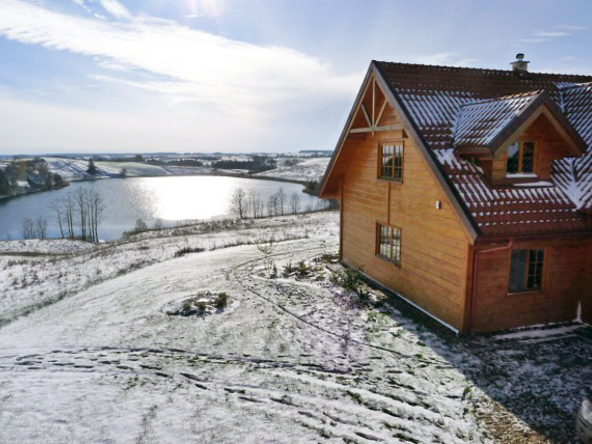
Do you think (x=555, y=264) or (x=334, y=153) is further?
(x=334, y=153)

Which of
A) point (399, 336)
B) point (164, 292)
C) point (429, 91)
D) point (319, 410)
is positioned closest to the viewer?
point (319, 410)

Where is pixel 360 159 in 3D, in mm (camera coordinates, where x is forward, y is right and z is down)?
(14219, 2321, -2248)

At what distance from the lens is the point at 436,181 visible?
31.0 feet

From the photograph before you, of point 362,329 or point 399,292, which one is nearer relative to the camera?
point 362,329

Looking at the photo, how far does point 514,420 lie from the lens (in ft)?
20.6

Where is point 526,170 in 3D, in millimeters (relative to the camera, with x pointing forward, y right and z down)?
(9984, 5808, -1294)

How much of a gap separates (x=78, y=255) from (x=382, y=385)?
25595 mm

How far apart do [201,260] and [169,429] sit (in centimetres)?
1343

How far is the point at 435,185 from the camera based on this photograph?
10.0 meters

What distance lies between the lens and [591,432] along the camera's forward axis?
5391 millimetres

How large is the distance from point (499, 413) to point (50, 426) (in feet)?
24.0

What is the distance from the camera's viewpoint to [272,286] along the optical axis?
44.8 feet

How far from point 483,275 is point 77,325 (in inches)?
441

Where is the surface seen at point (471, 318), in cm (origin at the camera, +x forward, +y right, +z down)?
(926, 411, 225)

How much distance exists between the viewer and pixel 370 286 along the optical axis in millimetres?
13281

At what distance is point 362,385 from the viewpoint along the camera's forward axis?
7.37 metres

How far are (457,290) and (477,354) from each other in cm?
156

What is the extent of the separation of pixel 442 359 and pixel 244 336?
458 centimetres

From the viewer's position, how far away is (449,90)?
11.8 meters

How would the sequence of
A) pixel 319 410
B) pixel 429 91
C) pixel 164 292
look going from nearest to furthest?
pixel 319 410
pixel 429 91
pixel 164 292

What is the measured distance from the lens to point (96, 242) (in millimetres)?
43969

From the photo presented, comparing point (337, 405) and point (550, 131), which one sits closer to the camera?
point (337, 405)
